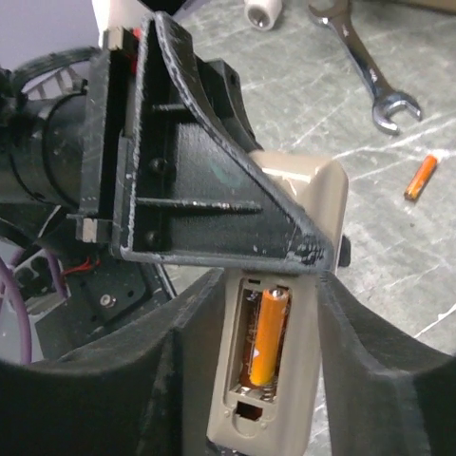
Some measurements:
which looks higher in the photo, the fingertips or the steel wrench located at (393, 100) The steel wrench located at (393, 100)
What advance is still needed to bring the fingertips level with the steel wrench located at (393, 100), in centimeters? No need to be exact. Approx. 27 centimeters
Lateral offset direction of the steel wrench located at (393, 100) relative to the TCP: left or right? Right
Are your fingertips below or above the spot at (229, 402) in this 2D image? Above
